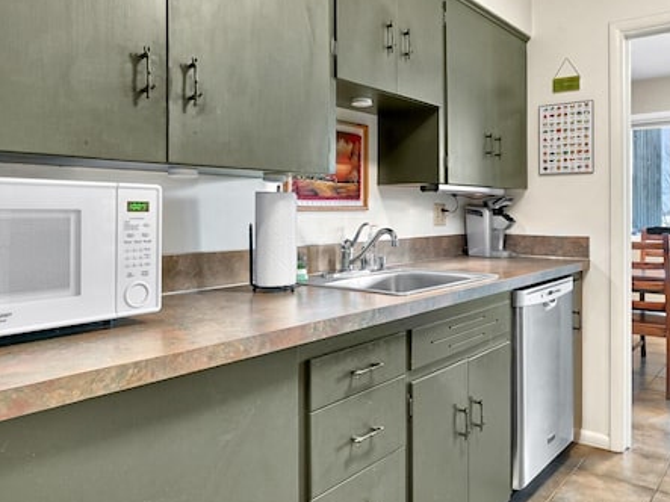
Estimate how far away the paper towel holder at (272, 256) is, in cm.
173.0
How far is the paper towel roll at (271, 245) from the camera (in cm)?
170.1
